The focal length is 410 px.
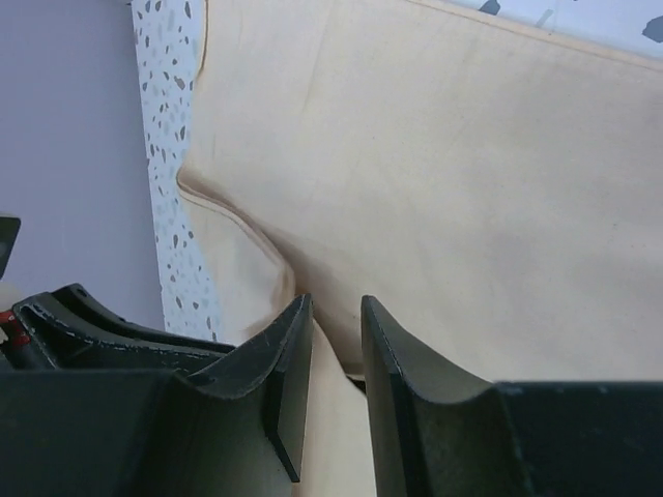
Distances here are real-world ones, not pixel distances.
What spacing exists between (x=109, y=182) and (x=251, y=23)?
0.39 m

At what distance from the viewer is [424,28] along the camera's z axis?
248 mm

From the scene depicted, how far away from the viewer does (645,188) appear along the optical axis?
186 mm

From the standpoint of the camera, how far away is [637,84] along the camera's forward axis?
181 mm

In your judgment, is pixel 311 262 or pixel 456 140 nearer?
pixel 456 140

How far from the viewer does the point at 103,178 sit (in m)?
0.62

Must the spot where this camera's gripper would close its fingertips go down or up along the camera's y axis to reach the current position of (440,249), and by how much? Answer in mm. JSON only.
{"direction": "up", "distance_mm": 22}

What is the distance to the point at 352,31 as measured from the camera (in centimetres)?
28.8

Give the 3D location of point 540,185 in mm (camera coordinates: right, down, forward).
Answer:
(108, -37, 218)

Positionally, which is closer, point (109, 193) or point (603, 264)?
point (603, 264)

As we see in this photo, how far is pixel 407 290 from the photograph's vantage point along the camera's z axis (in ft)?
0.97

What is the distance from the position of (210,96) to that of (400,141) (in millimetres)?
259

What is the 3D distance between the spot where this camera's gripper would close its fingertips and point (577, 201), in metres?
0.14

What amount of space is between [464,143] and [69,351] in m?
0.25

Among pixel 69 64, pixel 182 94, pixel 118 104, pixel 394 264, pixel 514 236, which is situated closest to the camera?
pixel 514 236

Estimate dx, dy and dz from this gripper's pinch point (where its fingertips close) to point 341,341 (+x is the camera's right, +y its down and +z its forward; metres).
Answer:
(0.003, 0.058, 0.211)

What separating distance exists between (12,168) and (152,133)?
0.613ft

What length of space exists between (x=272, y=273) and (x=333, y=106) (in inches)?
7.03

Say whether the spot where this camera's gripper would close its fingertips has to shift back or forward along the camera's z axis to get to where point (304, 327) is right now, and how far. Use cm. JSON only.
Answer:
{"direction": "back", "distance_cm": 2.7}

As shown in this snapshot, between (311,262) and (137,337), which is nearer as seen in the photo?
(137,337)

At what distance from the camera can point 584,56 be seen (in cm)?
19.4

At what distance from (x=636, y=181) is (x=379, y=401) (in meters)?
0.17

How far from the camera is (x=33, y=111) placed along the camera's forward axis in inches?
21.44

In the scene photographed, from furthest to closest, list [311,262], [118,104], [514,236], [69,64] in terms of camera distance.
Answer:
[118,104] → [69,64] → [311,262] → [514,236]

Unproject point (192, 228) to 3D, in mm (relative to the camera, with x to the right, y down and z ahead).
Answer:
(-193, -35, 531)

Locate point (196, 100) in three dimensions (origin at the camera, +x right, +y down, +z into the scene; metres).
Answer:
(-0.164, -0.176, 0.461)

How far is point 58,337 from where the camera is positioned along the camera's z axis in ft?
0.69
